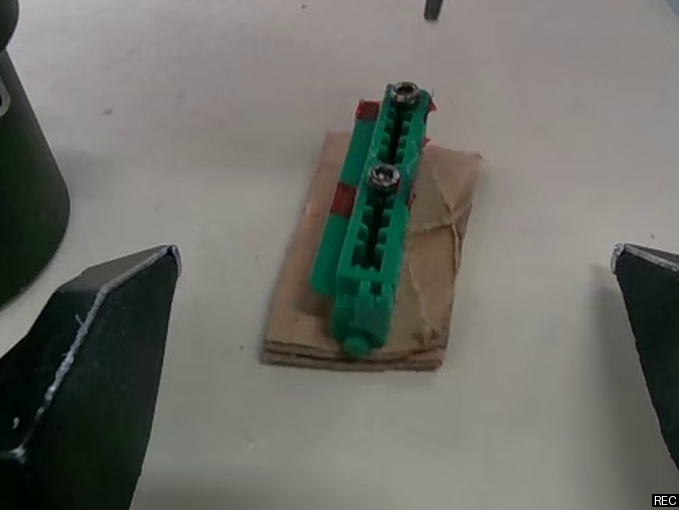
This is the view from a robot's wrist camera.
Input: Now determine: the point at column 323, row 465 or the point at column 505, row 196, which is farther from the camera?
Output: The point at column 505, row 196.
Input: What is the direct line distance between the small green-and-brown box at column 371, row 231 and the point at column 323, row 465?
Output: Approximately 3.4 centimetres.
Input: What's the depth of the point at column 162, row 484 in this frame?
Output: Approximately 8.7 centimetres.
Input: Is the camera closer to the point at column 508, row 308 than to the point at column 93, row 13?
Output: Yes.
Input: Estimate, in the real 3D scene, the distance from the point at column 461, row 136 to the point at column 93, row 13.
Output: Approximately 9.8 centimetres.
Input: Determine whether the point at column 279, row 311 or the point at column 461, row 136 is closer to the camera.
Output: The point at column 279, row 311.
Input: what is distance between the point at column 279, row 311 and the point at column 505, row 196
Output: Approximately 4.9 centimetres.
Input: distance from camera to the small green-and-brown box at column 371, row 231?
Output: Approximately 9.8 centimetres.
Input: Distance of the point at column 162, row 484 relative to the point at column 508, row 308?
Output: Approximately 5.8 centimetres.
